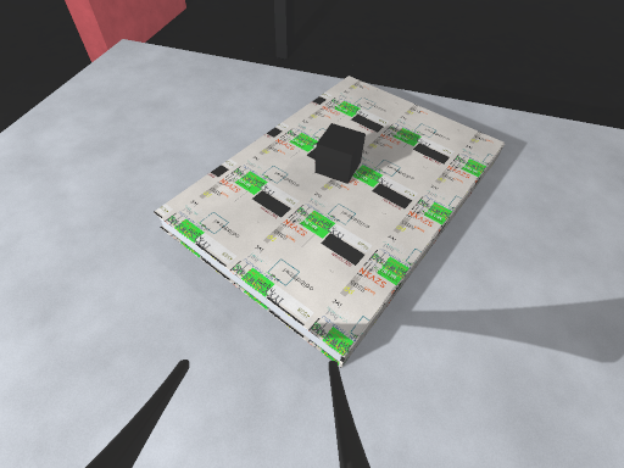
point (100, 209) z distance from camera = 0.295 m
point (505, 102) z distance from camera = 1.593 m
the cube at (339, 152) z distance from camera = 0.276 m
